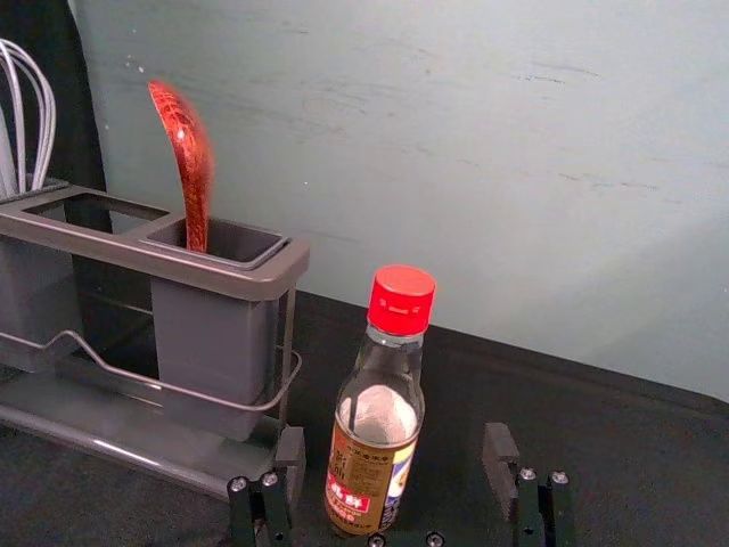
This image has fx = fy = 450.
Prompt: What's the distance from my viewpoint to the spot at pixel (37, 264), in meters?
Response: 0.272

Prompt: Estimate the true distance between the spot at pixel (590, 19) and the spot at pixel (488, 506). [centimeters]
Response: 62.0

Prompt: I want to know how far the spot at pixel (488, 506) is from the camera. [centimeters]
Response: 31.1

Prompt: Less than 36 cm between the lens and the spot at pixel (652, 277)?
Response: No.

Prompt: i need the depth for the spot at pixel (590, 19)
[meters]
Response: 0.597

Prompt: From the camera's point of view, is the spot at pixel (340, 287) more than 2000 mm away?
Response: No.

